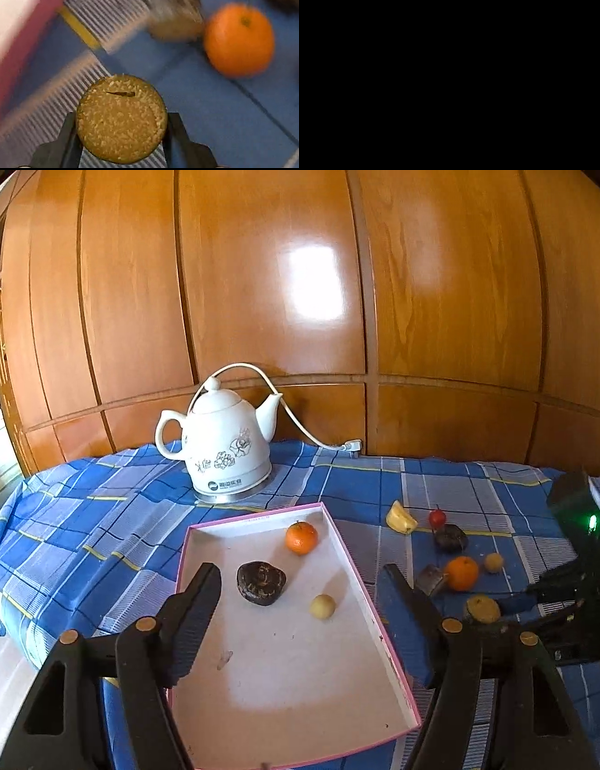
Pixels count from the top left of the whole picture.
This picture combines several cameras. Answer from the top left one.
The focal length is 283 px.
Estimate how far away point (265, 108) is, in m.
0.149
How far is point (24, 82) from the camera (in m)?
0.177
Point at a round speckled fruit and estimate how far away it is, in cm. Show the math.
Position in the image: (122, 119)
Edges: (78, 105), (165, 132)
Span in the image = sqrt((165 - 78)**2 + (132 - 105)**2) = 91 px
Physical span ~ 3.4 cm
Depth = focal length * physical span / span in the image = 283 * 3.4 / 91 = 10.6 cm
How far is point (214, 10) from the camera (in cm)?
18.4
